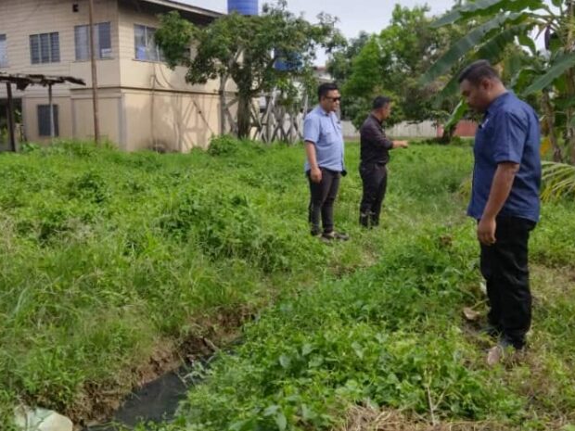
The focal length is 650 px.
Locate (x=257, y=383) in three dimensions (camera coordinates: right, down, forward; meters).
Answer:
(-0.16, 0.90, 3.52)

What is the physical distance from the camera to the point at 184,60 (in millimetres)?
19737

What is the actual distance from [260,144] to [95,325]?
1515cm

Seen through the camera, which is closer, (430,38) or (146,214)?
(146,214)

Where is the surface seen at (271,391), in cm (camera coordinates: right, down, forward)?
(-8, 92, 342)

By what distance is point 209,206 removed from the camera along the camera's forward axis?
6760mm

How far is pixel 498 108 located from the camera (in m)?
3.83

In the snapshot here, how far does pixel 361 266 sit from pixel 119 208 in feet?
9.53

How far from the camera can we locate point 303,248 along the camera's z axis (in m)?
6.69

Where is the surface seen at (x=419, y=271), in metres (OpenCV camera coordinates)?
(1.09, 0.46, 5.37)

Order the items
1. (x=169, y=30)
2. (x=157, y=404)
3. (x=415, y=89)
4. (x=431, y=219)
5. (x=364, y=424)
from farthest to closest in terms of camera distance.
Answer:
(x=415, y=89)
(x=169, y=30)
(x=431, y=219)
(x=157, y=404)
(x=364, y=424)

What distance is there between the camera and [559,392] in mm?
3493

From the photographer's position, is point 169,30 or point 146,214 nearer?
point 146,214

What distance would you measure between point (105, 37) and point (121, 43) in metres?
0.67

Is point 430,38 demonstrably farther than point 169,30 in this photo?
Yes

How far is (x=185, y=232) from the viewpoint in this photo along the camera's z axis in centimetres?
647

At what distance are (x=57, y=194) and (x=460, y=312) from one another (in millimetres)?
6197

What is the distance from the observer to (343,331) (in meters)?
3.88

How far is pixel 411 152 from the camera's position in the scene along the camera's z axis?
1890 cm

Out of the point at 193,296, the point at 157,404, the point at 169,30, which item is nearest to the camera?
the point at 157,404

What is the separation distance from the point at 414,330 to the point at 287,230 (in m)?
2.62

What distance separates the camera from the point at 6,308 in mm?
4738

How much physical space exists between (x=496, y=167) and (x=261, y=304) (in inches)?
103
